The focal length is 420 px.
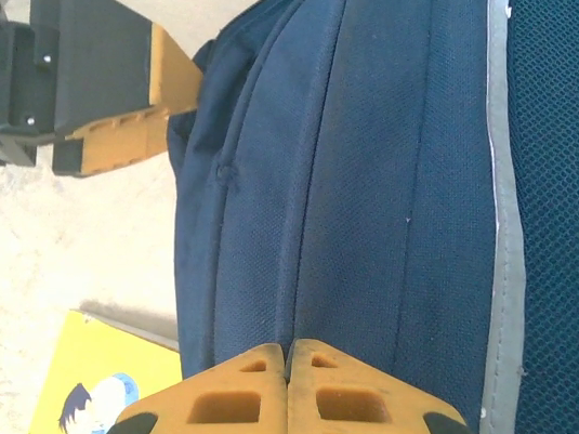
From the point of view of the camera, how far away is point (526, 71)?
0.132 metres

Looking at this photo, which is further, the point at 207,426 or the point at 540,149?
the point at 540,149

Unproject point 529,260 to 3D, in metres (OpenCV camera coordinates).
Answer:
(0.067, 0.012, 0.117)

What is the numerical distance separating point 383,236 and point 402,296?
0.018m

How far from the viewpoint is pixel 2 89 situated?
147 mm

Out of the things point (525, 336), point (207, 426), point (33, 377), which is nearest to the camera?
point (207, 426)

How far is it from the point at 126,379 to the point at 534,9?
32.1 cm

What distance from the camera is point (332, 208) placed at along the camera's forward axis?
11.7 cm

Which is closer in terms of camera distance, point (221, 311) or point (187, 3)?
point (221, 311)

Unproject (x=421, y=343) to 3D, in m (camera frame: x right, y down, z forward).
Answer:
(0.037, 0.035, 0.118)

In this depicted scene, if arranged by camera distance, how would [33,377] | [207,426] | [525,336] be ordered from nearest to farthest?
[207,426], [525,336], [33,377]

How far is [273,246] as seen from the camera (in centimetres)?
13.0

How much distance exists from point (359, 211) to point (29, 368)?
1.191 feet

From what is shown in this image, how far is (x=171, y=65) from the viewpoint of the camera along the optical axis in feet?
0.544

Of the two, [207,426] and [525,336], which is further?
[525,336]

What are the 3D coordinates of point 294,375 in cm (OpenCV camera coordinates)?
(0.1, 2.8, 7.6)

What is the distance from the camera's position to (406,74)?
0.135 metres

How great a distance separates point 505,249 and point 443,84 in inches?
2.21

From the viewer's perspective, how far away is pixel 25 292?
1.264ft

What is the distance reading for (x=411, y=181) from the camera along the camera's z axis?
129 millimetres

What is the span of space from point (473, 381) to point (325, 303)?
0.044 metres

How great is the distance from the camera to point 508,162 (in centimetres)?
12.5

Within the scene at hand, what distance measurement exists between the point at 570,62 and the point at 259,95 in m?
0.101
